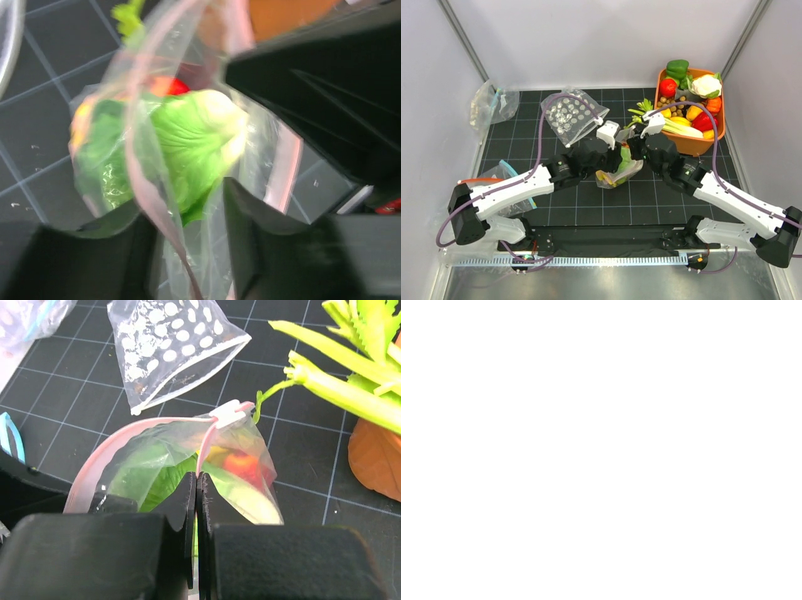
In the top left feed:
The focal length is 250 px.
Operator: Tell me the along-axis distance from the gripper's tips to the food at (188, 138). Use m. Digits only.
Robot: 0.049
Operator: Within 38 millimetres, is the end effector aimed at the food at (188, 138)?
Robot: Yes.
